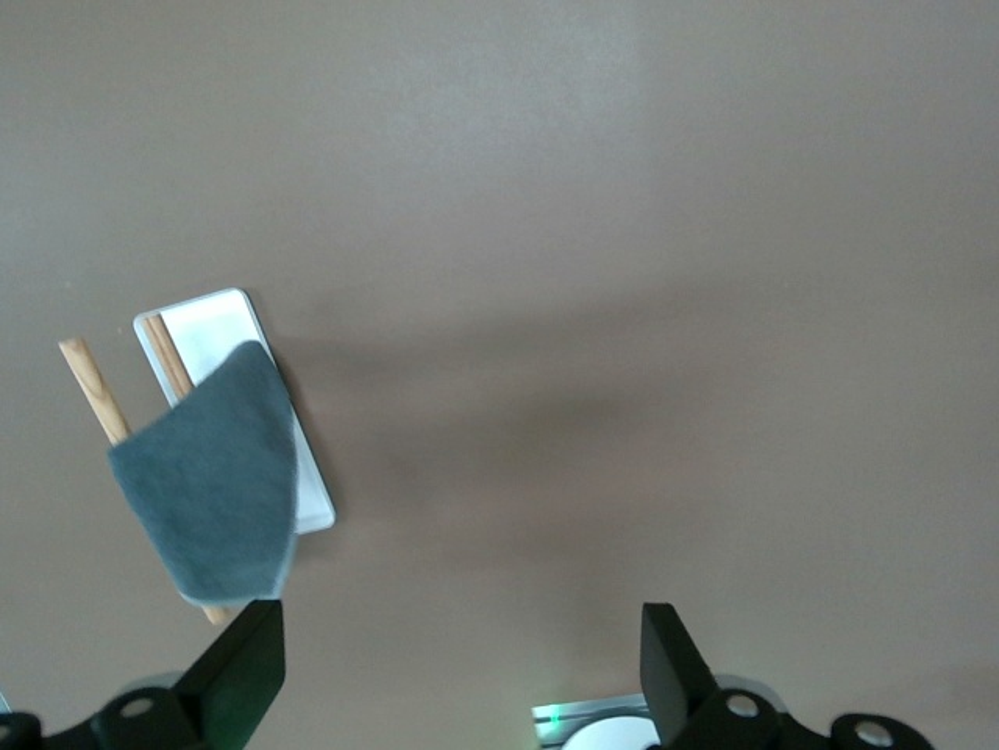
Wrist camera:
distance, fingertips to the towel at <219, 485> (meters): 0.359
